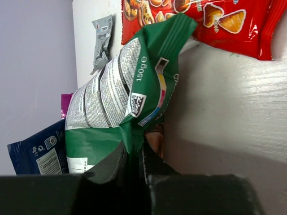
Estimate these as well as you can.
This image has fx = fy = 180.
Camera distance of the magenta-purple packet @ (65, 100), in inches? The magenta-purple packet @ (65, 100) sits about 12.4 in away.
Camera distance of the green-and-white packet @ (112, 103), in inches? The green-and-white packet @ (112, 103) sits about 5.2 in away.
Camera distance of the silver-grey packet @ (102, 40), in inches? The silver-grey packet @ (102, 40) sits about 12.2 in away.
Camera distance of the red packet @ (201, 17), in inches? The red packet @ (201, 17) sits about 4.2 in away.
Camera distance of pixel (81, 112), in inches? Pixel (81, 112) sits about 6.4 in away.
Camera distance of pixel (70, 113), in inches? Pixel (70, 113) sits about 7.1 in away.
